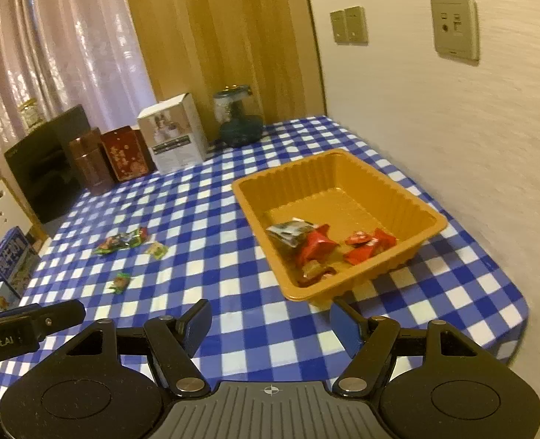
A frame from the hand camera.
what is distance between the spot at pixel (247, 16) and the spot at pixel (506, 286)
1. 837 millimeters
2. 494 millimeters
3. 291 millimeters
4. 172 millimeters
1. 837 millimeters
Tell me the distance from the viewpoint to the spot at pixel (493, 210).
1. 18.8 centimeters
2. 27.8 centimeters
2. 27.8 centimeters
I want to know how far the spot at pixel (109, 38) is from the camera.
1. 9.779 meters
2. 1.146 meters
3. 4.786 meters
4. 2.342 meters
2. 1.146 meters
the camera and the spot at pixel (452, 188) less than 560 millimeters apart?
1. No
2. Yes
2. Yes
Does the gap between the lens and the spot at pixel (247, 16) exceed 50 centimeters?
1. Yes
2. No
1. Yes
